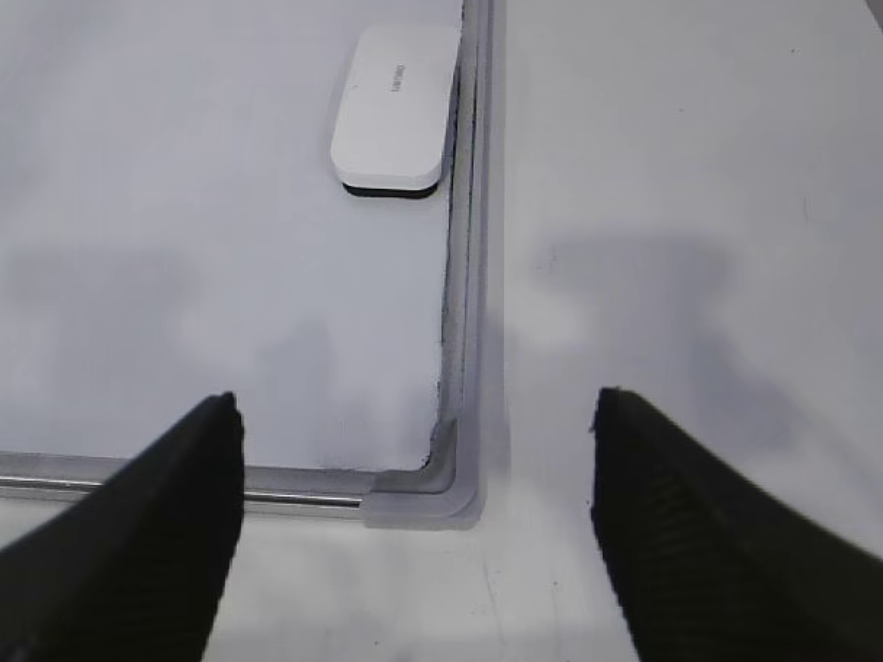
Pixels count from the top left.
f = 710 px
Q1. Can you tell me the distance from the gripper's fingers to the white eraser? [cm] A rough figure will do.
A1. 30 cm

